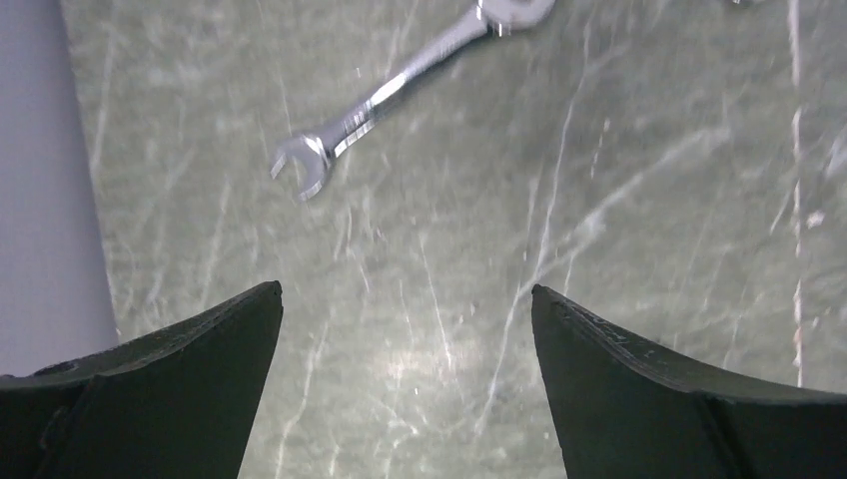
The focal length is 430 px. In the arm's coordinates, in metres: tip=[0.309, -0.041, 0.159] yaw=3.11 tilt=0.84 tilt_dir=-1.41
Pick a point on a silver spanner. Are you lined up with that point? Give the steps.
Silver spanner: at (316, 145)
Going straight down, the gripper lands at: (457, 254)
Error right in the image ~ -0.100 m
Error up in the image ~ 0.075 m
Image right, in the arm's axes = (cos(yaw), sin(yaw)) = (cos(3.11), sin(3.11)) = (-1.000, 0.032)
Image up, in the arm's axes = (-sin(yaw), cos(yaw)) = (-0.032, -1.000)
Move = error right * image right + error up * image up = -0.100 * (-1.000, 0.032) + 0.075 * (-0.032, -1.000) = (0.098, -0.078) m
Target = tip + move = (0.309, -0.041) + (0.098, -0.078) = (0.407, -0.119) m
Length of the move = sqrt(0.098**2 + (-0.078)**2) = 0.125 m
Lined up (within 0.02 m)? 0.125 >= 0.02, so no
